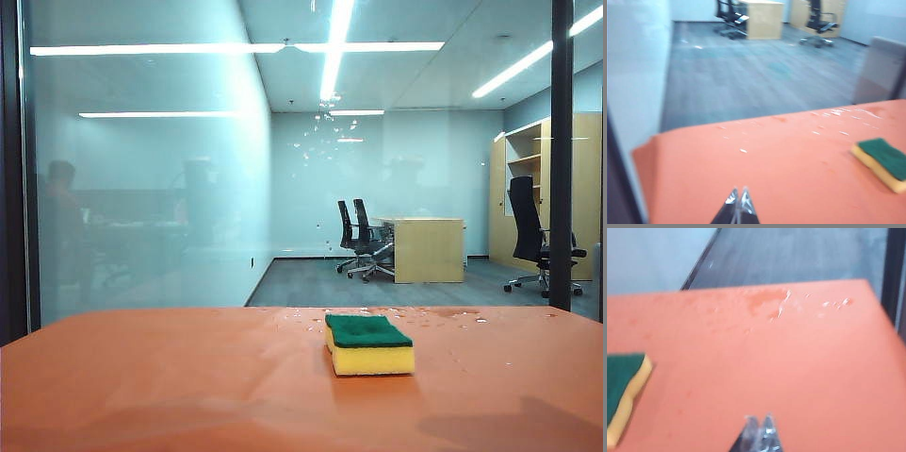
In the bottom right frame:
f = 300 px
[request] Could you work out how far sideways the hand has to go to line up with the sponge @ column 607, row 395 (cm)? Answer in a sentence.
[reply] Lining my fingers up with the sponge @ column 607, row 395 takes a sideways move of 18.4 cm to the left.
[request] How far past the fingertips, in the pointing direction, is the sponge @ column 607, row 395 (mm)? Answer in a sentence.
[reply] The sponge @ column 607, row 395 lies ahead of the gripper tips, along the gripper axis, by 152 mm.
